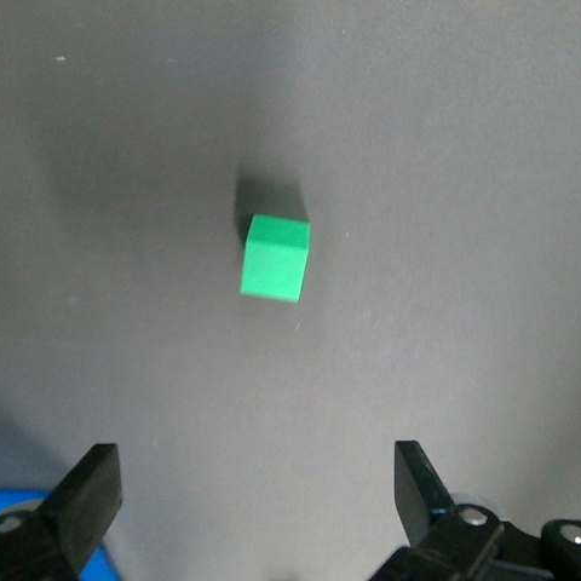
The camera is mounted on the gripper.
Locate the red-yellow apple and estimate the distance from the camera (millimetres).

This image doesn't seem to have a red-yellow apple in it.

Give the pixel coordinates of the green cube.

(275, 257)

